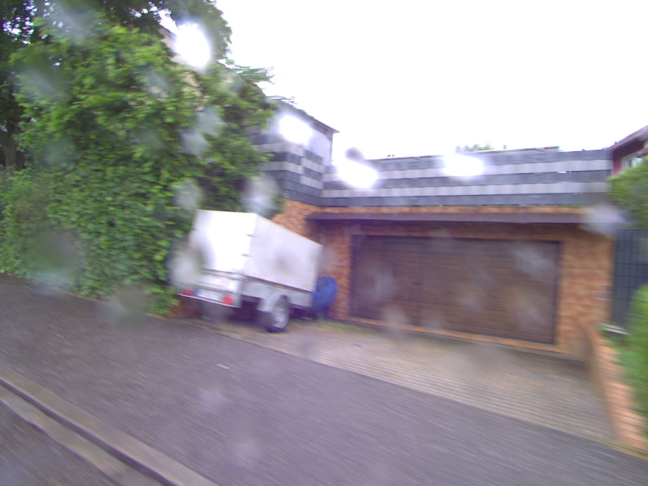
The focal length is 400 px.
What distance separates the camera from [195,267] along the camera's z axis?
6.06 metres

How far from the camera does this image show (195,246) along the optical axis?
618 centimetres

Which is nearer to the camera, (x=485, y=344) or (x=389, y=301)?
(x=485, y=344)

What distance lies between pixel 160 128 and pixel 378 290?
19.6 ft

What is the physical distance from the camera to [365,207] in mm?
9737

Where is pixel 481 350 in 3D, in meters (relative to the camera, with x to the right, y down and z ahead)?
(2.88, 1.88, 7.20)

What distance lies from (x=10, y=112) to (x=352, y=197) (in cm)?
923

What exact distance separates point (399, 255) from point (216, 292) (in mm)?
4984

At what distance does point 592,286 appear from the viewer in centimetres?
729

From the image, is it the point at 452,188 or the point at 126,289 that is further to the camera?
the point at 452,188

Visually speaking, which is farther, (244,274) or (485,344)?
(485,344)

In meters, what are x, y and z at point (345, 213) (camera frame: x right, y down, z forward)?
(0.54, -0.71, 9.97)

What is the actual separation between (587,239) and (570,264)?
0.51 m

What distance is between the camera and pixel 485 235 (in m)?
8.28

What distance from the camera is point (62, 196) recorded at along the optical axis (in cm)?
687

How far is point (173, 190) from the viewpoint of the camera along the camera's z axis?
594 centimetres

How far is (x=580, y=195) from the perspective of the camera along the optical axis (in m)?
7.50

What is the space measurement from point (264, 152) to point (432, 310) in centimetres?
518

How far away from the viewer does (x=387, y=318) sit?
378 inches

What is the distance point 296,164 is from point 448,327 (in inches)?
195

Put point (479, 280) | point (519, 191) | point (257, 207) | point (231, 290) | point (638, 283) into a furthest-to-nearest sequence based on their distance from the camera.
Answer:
point (257, 207), point (479, 280), point (519, 191), point (638, 283), point (231, 290)

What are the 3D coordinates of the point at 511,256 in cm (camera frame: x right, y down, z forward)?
(393, 27, 830)

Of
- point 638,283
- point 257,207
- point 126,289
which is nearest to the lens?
point 126,289
